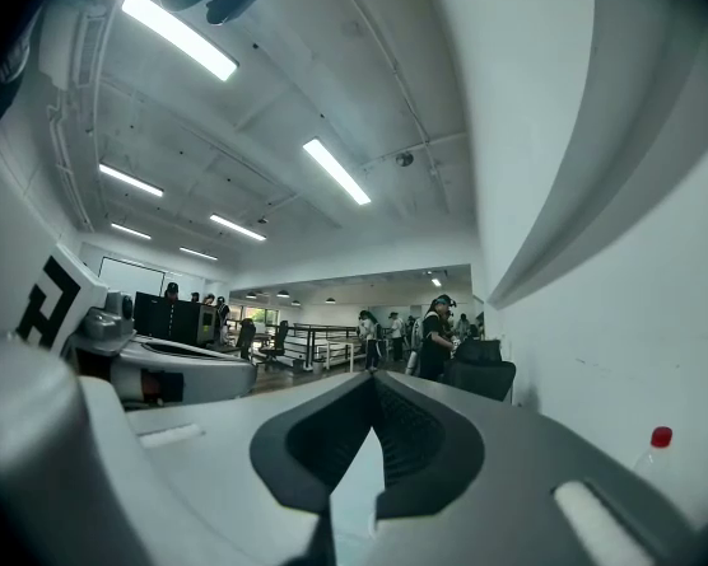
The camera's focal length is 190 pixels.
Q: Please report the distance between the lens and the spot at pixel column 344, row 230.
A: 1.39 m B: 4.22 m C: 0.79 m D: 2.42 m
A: B
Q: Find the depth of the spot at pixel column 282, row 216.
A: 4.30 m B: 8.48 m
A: A
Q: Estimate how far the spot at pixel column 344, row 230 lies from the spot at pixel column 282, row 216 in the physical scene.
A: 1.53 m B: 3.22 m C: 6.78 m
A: A
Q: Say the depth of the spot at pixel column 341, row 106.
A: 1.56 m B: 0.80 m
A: A
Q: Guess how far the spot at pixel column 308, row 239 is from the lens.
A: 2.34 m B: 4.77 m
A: B
